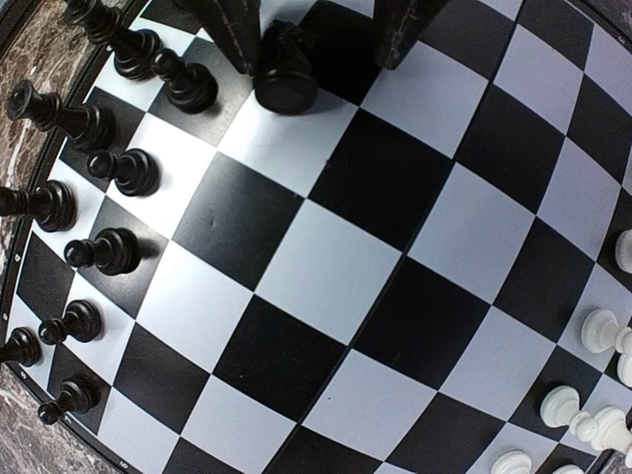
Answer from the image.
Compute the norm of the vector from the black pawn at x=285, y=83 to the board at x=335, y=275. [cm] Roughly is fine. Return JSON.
{"result_cm": 5}
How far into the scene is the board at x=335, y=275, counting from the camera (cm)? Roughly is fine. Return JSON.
{"result_cm": 10}
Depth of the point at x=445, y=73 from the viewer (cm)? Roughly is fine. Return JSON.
{"result_cm": 9}
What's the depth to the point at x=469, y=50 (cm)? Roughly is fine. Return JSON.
{"result_cm": 9}
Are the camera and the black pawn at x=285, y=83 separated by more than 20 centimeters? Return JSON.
{"result": false}
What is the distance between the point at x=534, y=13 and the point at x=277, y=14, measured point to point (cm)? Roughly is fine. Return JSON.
{"result_cm": 10}
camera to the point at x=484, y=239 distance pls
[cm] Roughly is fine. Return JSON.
{"result_cm": 9}
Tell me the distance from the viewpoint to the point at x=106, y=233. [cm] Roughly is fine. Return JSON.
{"result_cm": 9}
